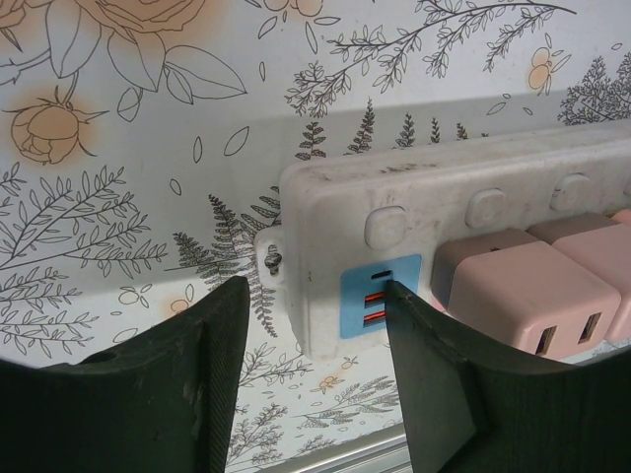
The real-world distance between the blue socket seen at (360, 306) and the spot at (447, 305) is approximately thirty-three millimetres.
Of the spot at (100, 142) and the blue socket seen at (360, 306), the one farther from the camera is the blue socket seen at (360, 306).
In this image, the depth of the spot at (340, 45) is roughly one hundred thirty millimetres.
The range from the camera to the spot at (569, 159) is one hundred forty-seven millimetres.
Seen from the camera, the spot at (601, 161) lies at a depth of one hundred fifty-three millimetres.
